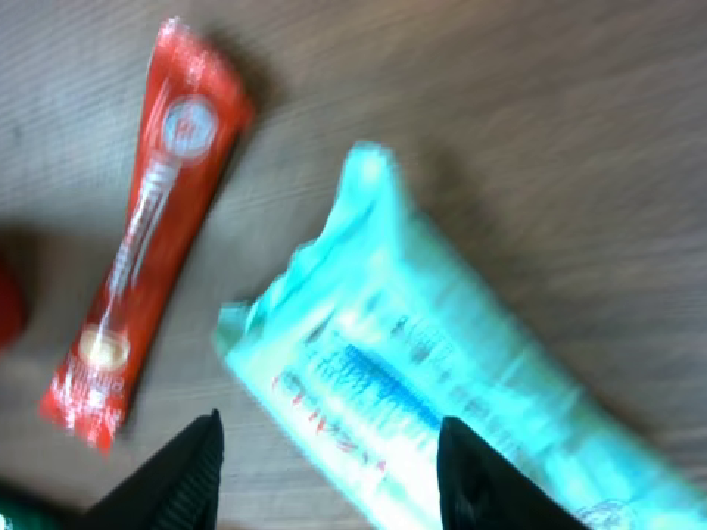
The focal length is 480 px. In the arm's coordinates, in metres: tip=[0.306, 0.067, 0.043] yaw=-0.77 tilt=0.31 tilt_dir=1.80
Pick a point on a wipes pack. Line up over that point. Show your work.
Wipes pack: at (379, 346)
Spot straight below the gripper: (354, 383)
Gap right in the picture: about 0.006 m
Gap up in the picture: about 0.010 m
Picture right, in the arm's axes = (cos(yaw), sin(yaw)) = (cos(-0.77), sin(-0.77)) = (0.718, -0.696)
Picture up, in the arm's axes = (-sin(yaw), cos(yaw)) = (0.696, 0.718)
Move = gap right * picture right + gap up * picture up = 0.006 * (0.718, -0.696) + 0.010 * (0.696, 0.718) = (0.011, 0.003) m
Goal = tip + move = (0.306, 0.067) + (0.011, 0.003) = (0.317, 0.070) m
Distance to move = sqrt(0.011^2 + 0.003^2) = 0.011 m
Lined up already (within 0.02 m)? 0.011 < 0.02, so yes
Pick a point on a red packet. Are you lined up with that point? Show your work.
Red packet: at (198, 109)
Spot straight below the gripper: (354, 383)
Gap right in the picture: about -0.051 m
Gap up in the picture: about 0.065 m
Picture right, in the arm's axes = (cos(yaw), sin(yaw)) = (cos(-0.77), sin(-0.77)) = (0.718, -0.696)
Picture up, in the arm's axes = (-sin(yaw), cos(yaw)) = (0.696, 0.718)
Move = gap right * picture right + gap up * picture up = -0.051 * (0.718, -0.696) + 0.065 * (0.696, 0.718) = (0.009, 0.082) m
Goal = tip + move = (0.306, 0.067) + (0.009, 0.082) = (0.315, 0.149) m
Distance to move = sqrt(0.009^2 + 0.082^2) = 0.082 m
Lined up (within 0.02 m)? 0.082 >= 0.02, so no
